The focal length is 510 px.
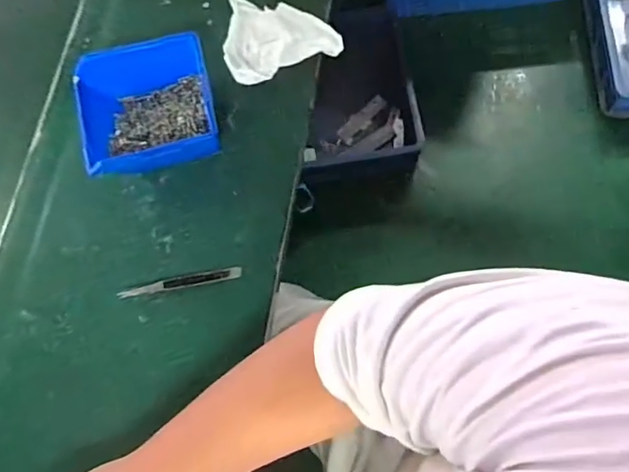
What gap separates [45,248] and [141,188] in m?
0.110

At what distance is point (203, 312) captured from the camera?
0.519 m

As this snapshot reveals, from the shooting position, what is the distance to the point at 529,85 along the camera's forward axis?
1.300 meters

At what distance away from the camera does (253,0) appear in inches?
23.72

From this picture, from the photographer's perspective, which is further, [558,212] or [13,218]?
[558,212]

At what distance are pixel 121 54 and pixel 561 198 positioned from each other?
3.645ft

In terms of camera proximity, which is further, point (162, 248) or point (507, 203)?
point (507, 203)

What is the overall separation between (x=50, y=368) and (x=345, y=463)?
30.7cm

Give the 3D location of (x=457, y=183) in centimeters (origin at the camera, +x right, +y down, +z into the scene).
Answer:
(38.6, -14.2, 133.8)

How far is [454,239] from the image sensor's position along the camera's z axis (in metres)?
1.324

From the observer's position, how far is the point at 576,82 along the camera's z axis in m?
1.261

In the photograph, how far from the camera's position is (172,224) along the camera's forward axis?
21.46 inches

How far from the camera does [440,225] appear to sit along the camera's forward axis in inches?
52.65

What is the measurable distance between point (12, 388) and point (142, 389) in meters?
0.117

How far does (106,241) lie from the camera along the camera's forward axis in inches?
21.46

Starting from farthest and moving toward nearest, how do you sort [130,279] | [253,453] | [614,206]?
1. [614,206]
2. [130,279]
3. [253,453]

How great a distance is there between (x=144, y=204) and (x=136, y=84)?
13.4 centimetres

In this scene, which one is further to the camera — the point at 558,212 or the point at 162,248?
the point at 558,212

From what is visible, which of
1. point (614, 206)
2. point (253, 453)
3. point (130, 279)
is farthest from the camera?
point (614, 206)

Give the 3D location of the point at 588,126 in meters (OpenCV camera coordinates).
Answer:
(0.718, -0.289, 1.255)

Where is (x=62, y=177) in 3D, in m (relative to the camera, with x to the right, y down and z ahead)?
(-0.259, -0.062, 0.569)

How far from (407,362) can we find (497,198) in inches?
43.90

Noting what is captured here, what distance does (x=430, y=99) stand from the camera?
1322 millimetres
